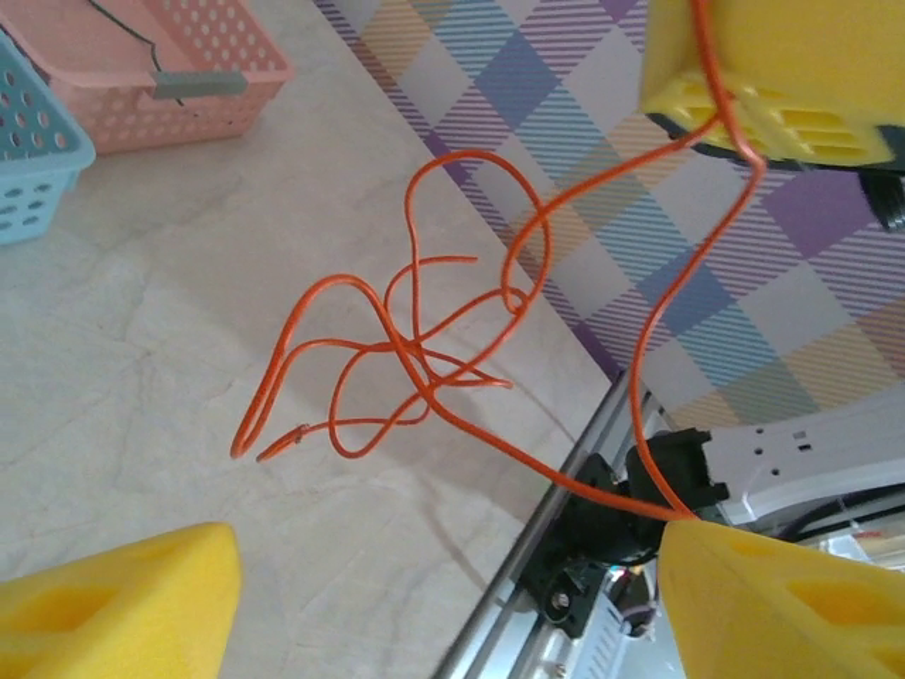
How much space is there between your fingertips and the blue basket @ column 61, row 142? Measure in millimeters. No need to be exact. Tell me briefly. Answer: 339 millimetres away.
